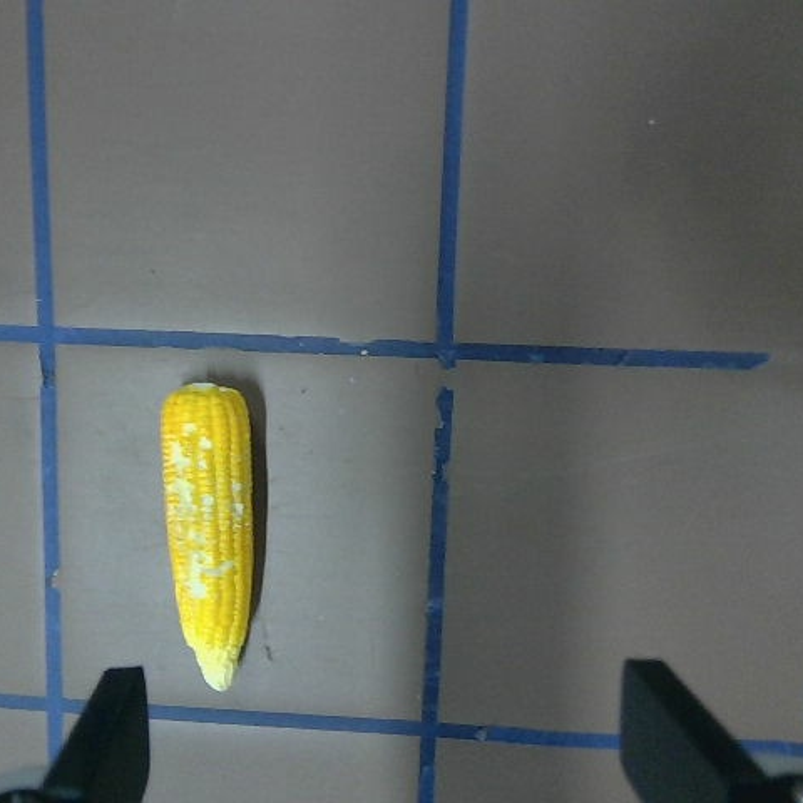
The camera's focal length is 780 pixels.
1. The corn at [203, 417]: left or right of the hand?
left
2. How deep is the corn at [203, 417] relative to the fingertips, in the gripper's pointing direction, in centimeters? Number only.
28.5
